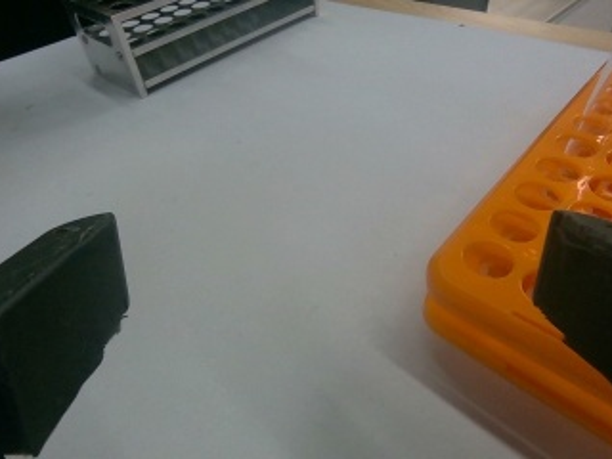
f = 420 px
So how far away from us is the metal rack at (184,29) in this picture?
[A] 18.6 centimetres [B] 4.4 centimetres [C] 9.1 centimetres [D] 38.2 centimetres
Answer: D
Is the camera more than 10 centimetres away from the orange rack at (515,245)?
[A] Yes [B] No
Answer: A
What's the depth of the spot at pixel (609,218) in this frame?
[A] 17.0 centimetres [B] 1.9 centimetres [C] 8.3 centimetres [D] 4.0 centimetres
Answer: A
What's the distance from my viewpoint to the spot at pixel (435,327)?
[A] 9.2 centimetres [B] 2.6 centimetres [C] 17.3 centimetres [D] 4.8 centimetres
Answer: C
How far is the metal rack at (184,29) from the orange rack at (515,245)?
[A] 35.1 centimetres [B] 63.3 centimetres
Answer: A
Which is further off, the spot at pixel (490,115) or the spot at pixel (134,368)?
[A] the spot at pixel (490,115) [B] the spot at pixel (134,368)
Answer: A
